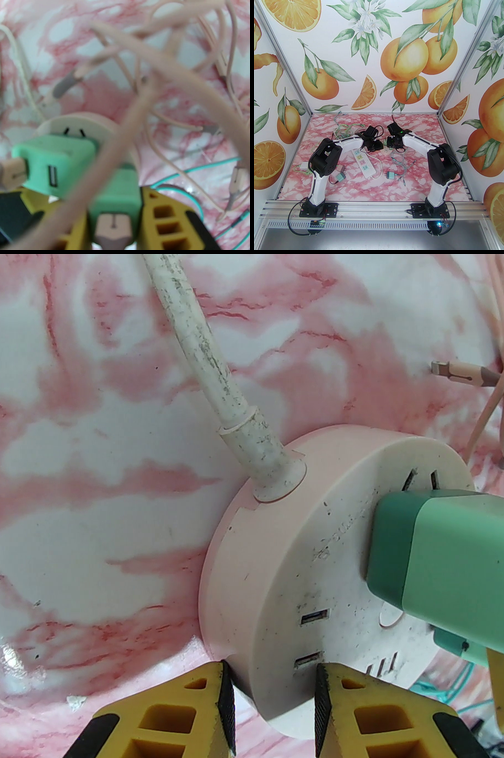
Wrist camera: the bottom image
Operator: Find the gripper displacement, left-right and up-down in the camera view, that aligns it with the large green plug at (470, 570). Reply in plain English.
Robot: Correction is 4.5 cm right and 3.9 cm up.
Operator: Determine the displacement, expressed in the gripper frame, that brings the fingertips to the round pink socket at (316, 564). Reply in plain English.
Robot: 1.5 cm right, 3.3 cm up and 0.2 cm forward in the hand's frame.
Operator: At what distance from the camera does the large green plug at (470, 570) appear? Reply in plain English.
Robot: The depth is 6.6 cm.
